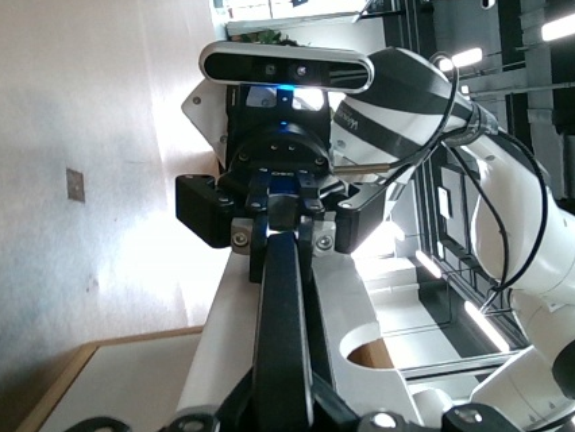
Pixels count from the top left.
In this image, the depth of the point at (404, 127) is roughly 18.5 inches.
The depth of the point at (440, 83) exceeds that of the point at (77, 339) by 3.5 inches.
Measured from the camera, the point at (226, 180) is 11.1 inches away.
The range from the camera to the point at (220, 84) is 12.1 inches.
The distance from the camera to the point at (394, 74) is 17.9 inches.
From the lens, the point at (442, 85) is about 18.5 inches away.
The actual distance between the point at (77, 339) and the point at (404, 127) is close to 12.5 inches.
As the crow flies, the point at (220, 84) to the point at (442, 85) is 9.8 inches.
